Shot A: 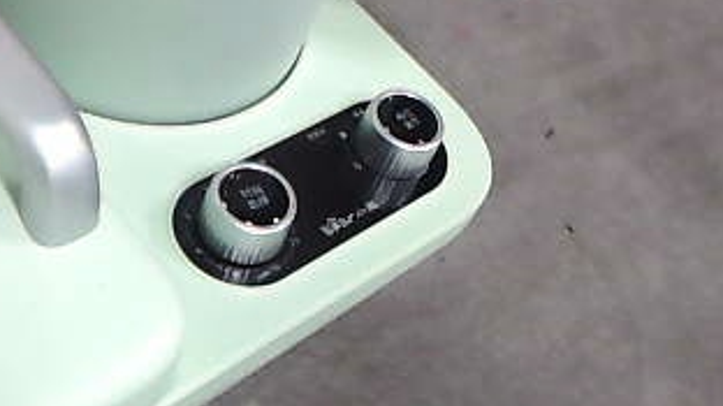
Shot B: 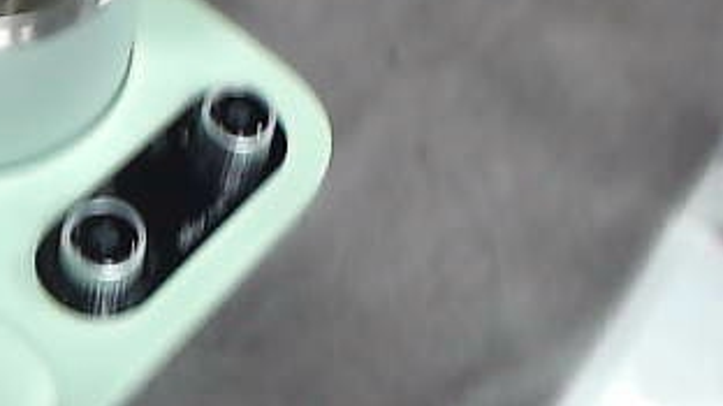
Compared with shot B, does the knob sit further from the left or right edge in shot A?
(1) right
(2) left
2
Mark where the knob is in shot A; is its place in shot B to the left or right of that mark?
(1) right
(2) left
2
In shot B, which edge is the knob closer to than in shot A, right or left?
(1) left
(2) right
1
